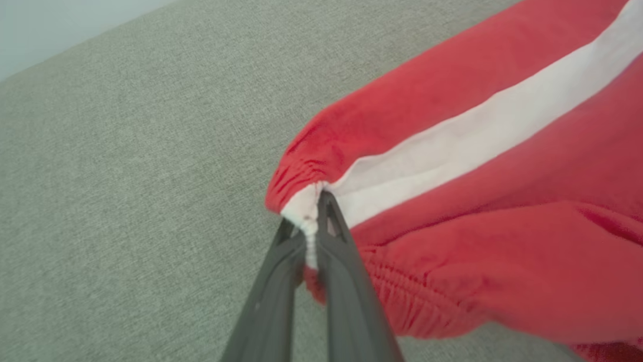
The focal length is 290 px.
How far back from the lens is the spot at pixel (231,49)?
About 20.4 cm.

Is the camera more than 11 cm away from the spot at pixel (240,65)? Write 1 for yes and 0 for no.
1

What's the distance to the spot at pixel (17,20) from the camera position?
31.2 cm, roughly.

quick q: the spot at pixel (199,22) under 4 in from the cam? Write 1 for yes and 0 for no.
0

